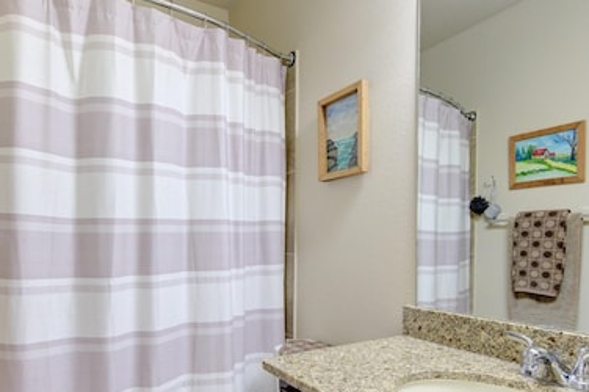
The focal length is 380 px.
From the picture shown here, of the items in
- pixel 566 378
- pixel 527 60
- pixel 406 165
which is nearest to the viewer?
pixel 566 378

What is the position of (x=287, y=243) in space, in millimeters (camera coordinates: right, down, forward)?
(-40, 246, 1806)

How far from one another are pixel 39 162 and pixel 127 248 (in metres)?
0.38

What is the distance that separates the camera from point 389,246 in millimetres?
1303

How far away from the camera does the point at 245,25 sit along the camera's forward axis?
2.28m

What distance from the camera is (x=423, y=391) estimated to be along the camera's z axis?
2.72 feet

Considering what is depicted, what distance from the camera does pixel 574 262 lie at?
2.98 ft

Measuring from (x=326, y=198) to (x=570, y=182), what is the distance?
842 mm

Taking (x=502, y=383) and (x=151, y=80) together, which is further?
(x=151, y=80)

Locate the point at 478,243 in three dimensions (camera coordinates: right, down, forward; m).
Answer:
(0.54, 0.15, 1.11)

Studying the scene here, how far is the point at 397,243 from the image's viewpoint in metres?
1.28

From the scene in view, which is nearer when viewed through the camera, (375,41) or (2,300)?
(2,300)

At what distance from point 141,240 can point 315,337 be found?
829mm

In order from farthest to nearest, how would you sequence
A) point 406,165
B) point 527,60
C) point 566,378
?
point 406,165 > point 527,60 > point 566,378

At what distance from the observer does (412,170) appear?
1.26 metres

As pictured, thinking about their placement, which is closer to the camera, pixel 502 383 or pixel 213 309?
pixel 502 383

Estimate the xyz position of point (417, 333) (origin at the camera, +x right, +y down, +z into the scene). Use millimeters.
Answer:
(387, 442, 1155)

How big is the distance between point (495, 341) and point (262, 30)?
5.99ft

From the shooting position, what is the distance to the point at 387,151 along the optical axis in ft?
4.42

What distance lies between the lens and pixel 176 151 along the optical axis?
1.44 meters

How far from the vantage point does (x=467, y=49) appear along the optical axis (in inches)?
47.1

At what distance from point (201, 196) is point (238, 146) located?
0.29 m

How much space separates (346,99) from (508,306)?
0.92 metres
